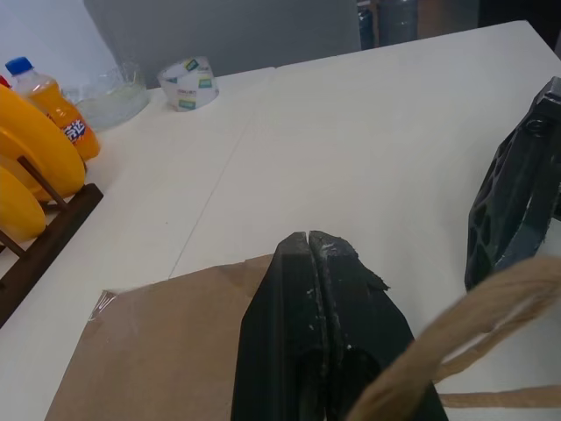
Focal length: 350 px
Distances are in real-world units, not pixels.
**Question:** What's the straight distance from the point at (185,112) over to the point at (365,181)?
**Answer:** Around 38.3 cm

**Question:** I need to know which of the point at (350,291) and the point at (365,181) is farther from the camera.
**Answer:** The point at (365,181)

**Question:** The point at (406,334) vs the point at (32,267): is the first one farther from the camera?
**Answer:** No

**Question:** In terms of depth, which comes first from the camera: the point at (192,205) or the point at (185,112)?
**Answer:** The point at (192,205)

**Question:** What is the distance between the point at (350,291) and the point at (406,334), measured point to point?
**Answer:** Around 1.2 cm

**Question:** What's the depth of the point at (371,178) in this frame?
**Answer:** Around 35.6 cm

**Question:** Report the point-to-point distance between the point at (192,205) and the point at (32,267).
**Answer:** Around 17.2 cm

